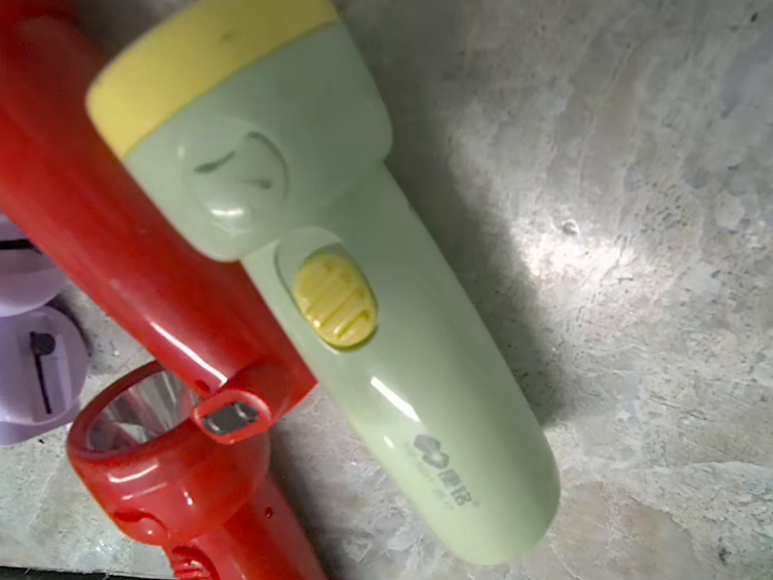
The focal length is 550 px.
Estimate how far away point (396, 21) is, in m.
0.115
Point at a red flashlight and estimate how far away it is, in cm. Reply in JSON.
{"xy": [64, 171], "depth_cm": 10.7}
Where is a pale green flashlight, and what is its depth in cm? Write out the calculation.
Position in the image: (336, 272)
Endpoints: (176, 14), (553, 517)
Size in the image = sqrt((553 - 176)**2 + (517 - 14)**2) = 629 px
Physical size ~ 11.4 cm
Distance = focal length * physical size / size in the image = 550 * 11.4 / 629 = 10.0 cm
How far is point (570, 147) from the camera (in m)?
0.121
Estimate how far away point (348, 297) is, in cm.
10.0
